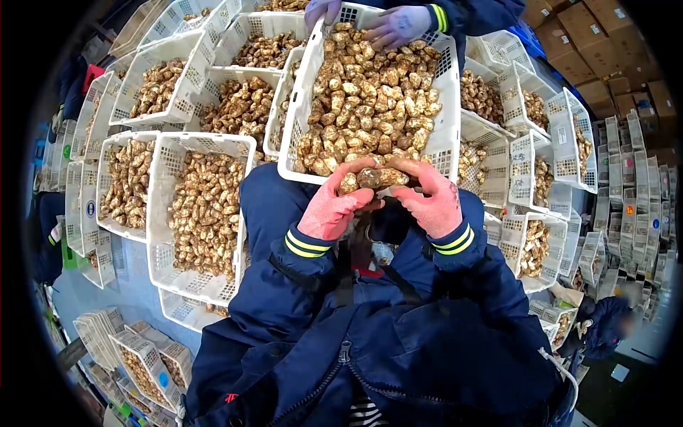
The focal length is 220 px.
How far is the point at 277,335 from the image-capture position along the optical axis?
0.839 ft

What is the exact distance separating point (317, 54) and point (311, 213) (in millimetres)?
368

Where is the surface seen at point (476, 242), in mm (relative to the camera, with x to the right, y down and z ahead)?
(170, 41, 280)

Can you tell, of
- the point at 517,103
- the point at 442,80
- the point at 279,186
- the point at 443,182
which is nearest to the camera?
the point at 443,182

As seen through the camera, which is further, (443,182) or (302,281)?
(302,281)

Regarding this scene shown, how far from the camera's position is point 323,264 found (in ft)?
1.014

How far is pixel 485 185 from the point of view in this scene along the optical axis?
95.3cm

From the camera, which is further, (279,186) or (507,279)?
(279,186)

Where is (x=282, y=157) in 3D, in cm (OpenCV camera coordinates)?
(-13.1, -9.8, 35.8)

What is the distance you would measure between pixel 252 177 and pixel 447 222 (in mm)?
345

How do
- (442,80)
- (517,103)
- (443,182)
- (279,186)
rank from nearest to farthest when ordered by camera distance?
(443,182) → (279,186) → (442,80) → (517,103)

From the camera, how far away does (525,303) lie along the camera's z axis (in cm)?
29.4

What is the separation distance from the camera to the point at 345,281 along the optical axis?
1.309 feet

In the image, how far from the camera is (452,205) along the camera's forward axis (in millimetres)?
268

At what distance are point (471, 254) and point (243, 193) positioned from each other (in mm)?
407

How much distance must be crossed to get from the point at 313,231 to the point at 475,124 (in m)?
0.880

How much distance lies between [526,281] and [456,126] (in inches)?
35.53

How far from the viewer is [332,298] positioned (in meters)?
0.364

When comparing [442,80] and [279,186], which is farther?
[442,80]

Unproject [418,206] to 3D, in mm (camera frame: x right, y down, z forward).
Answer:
(81, -9, 284)

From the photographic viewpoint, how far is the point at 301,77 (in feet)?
1.158

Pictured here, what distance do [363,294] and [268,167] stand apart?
0.964 feet

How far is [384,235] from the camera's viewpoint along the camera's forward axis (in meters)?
0.721
